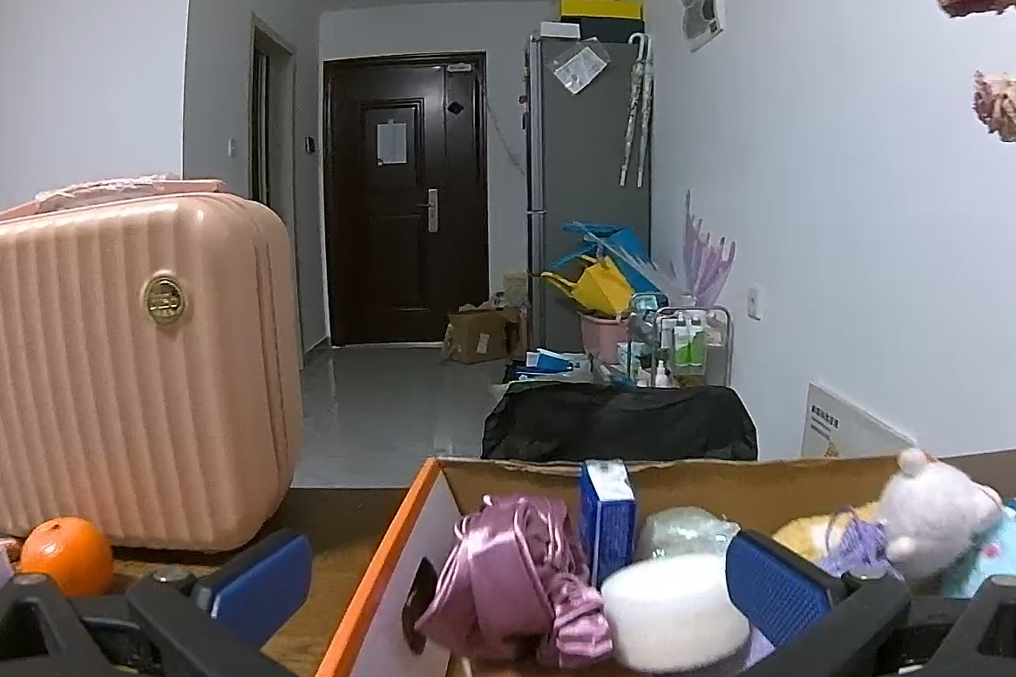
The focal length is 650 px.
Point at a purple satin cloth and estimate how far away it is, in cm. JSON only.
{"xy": [511, 585], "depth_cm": 23.4}
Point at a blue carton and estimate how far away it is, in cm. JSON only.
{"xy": [608, 498], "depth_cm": 32.5}
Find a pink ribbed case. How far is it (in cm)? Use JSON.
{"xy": [61, 400], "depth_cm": 34.7}
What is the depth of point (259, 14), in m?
2.951
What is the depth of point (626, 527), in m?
0.327
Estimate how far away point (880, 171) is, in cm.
109.6
